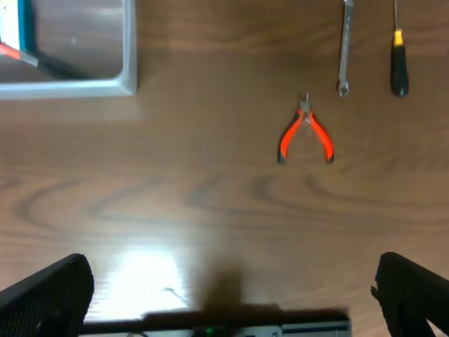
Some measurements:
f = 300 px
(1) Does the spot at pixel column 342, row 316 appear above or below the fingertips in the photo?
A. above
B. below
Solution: B. below
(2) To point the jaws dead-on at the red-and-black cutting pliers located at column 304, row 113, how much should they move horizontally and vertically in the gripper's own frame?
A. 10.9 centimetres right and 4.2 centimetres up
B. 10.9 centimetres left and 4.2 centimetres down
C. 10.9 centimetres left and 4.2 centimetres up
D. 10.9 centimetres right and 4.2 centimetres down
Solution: D. 10.9 centimetres right and 4.2 centimetres down
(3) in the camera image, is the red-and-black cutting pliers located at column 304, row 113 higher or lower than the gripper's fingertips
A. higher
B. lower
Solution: A. higher
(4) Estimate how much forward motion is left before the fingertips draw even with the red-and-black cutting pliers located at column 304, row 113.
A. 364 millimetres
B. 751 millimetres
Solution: A. 364 millimetres
